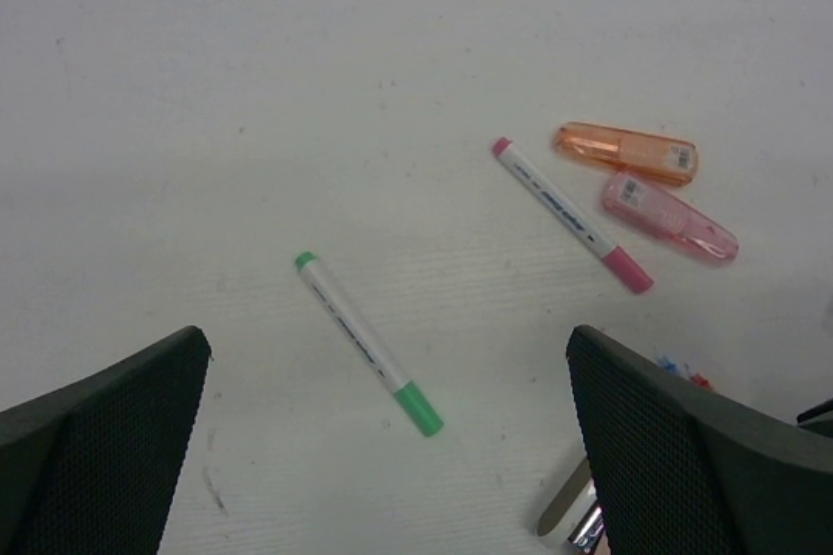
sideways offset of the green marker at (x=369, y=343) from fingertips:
15 millimeters to the left.
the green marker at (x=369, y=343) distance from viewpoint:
329 millimeters.
